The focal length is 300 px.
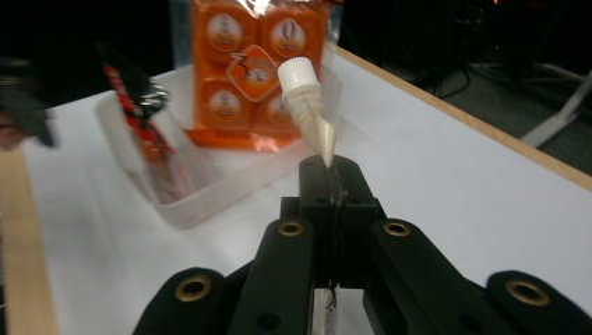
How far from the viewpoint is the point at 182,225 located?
0.300 m

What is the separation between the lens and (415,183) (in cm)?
34.7

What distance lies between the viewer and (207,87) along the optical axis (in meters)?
0.346

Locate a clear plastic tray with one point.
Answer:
(189, 203)

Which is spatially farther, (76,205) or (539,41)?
(539,41)

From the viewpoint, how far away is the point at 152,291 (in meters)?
0.265

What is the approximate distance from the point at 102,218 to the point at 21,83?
0.171 m

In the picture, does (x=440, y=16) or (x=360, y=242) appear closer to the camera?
(x=360, y=242)

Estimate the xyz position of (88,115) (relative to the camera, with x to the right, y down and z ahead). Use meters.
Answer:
(-0.305, -0.077, 0.445)

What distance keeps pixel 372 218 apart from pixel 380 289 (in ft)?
0.057

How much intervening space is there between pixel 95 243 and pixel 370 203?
12.42 inches

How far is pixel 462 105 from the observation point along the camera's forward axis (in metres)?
1.523

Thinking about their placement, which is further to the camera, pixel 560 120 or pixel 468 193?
pixel 560 120

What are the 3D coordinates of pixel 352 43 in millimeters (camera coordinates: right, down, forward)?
(289, -621, 1527)

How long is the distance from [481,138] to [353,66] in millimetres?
243

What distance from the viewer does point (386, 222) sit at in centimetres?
7.5

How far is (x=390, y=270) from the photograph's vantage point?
0.062m

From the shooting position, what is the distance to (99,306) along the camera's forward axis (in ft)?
0.841
